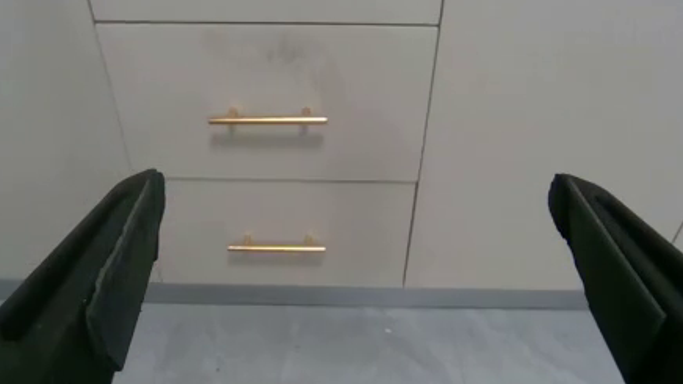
(1) which is nearer, the spot at (544, 245) or the spot at (326, 5)
Solution: spot at (326, 5)
(2) Distance of the spot at (599, 22) from the lens? Answer in cm.
Solution: 65.8
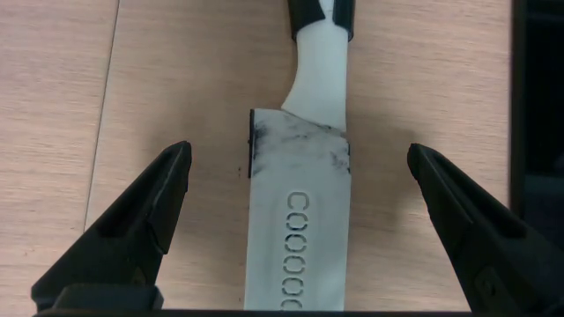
(3) Distance of the spot at (314, 212) from the lens? Answer in cm.
Solution: 12.3
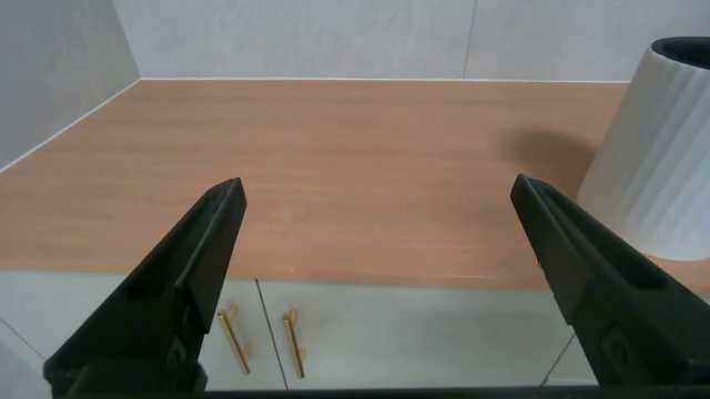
(4) Distance of the spot at (408, 26) from the lens? Answer in cm.
Solution: 80.2
